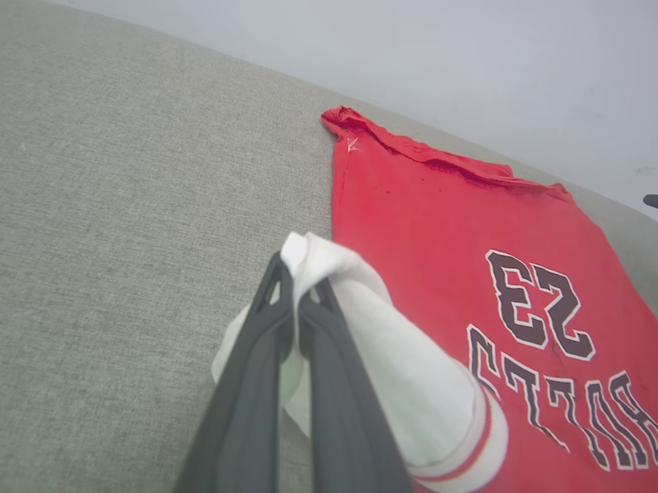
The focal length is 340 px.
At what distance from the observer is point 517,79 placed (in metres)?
0.579

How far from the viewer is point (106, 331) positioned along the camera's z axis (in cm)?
15.5

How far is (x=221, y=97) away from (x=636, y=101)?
0.738 metres

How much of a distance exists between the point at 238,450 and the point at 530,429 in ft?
0.712

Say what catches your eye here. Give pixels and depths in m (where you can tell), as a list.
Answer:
- white sleeve [378,329]
- pale wall [487,55]: 0.549 m

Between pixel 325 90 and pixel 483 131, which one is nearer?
pixel 325 90

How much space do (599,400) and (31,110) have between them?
45.2cm

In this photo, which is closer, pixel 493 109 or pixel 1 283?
pixel 1 283

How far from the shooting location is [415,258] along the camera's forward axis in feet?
0.843

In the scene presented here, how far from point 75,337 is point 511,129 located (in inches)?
29.04

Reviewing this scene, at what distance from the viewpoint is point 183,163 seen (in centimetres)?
23.1

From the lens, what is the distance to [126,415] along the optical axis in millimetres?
142

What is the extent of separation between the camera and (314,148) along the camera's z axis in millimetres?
301

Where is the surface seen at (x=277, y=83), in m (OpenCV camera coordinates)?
(-0.058, -0.184, 0.369)

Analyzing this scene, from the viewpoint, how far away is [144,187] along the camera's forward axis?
8.14 inches

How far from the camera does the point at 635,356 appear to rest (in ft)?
0.957

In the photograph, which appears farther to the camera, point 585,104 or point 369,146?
point 585,104

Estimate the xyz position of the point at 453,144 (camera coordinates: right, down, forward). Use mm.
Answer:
(156, -129, 429)
